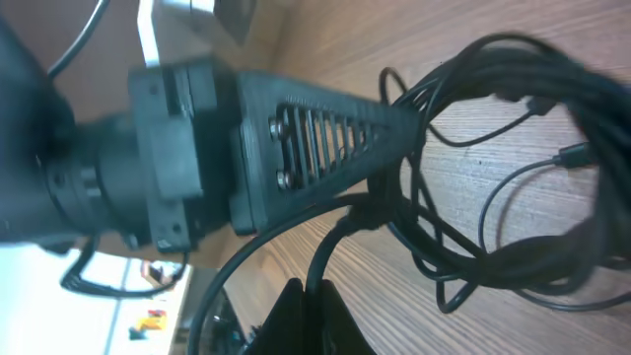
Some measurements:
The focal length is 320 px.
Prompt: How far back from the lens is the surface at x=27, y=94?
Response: ~12.7 cm

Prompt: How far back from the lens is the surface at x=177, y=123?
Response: ~10.3 cm

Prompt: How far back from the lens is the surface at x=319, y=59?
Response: ~62.4 cm

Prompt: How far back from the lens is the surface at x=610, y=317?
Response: ~18.0 cm

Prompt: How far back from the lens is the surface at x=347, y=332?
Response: ~6.1 cm

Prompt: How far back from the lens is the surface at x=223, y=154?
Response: ~11.7 cm

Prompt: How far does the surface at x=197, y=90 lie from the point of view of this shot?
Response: ~10.6 cm

